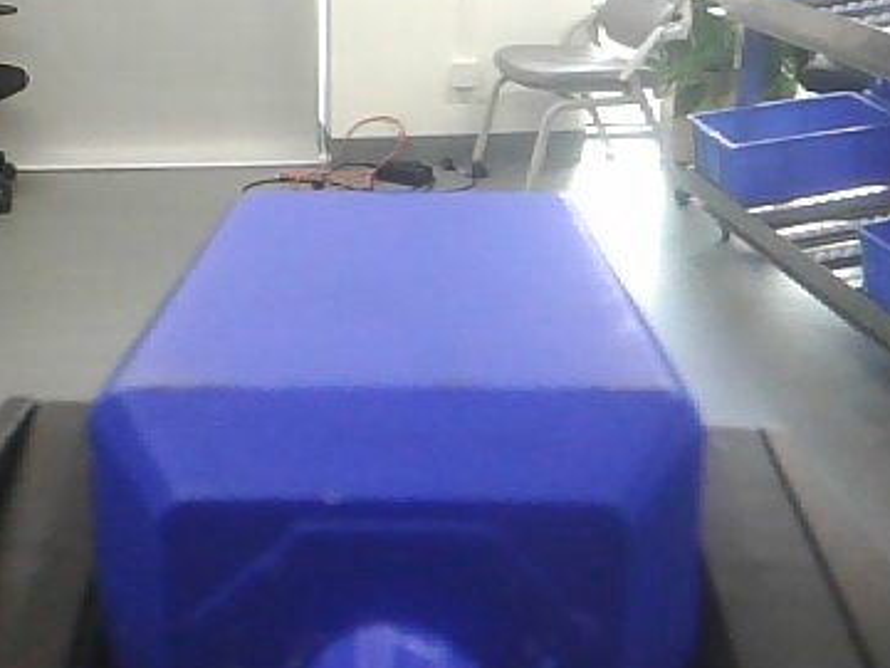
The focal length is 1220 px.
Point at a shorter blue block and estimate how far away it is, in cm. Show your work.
Position in the image: (394, 416)
Edges: (95, 535), (698, 535)
Apparent size = 698 − 95 = 603 px
Actual size ≈ 3.9 cm
Distance from the camera = focal length × actual size / apparent size = 1220 × 3.9 / 603 = 7.9 cm
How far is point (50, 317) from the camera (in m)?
2.747
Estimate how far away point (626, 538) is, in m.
0.072
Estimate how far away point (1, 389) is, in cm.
242.2
